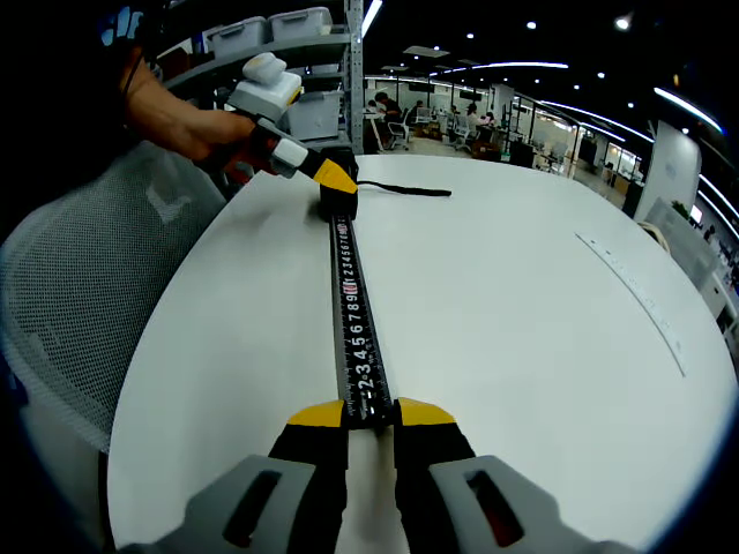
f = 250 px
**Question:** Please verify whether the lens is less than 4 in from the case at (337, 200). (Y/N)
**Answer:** N

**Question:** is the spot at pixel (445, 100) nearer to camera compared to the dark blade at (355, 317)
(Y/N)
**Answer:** N

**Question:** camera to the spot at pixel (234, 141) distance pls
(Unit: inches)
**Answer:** It's 7.6 in away.

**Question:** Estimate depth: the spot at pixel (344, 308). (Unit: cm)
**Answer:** 16.3 cm or so.

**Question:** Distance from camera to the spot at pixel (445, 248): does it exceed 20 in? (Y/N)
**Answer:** N

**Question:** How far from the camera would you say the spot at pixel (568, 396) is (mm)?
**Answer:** Estimated at 114 mm.

